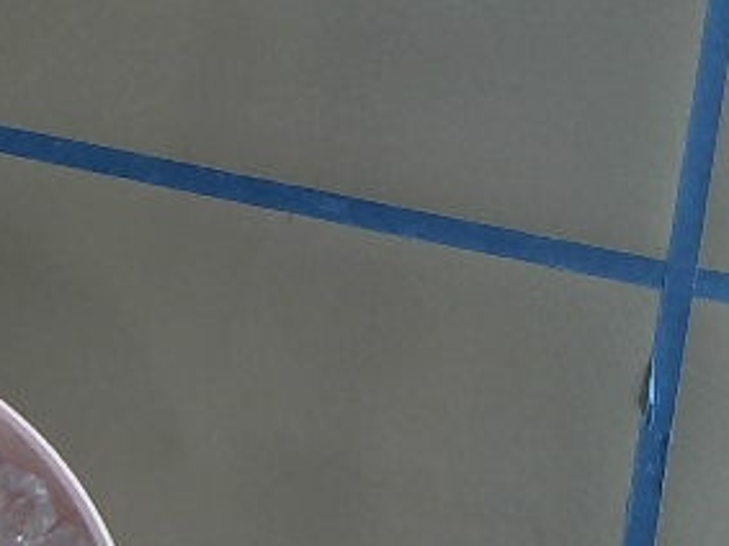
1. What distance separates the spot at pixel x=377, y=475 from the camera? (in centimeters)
About 40.4 centimeters
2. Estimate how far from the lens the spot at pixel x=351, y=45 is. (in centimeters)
About 42.6 centimeters
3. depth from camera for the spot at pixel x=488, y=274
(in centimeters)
About 41.5 centimeters
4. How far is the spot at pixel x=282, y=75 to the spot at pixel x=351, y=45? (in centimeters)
About 2.8 centimeters
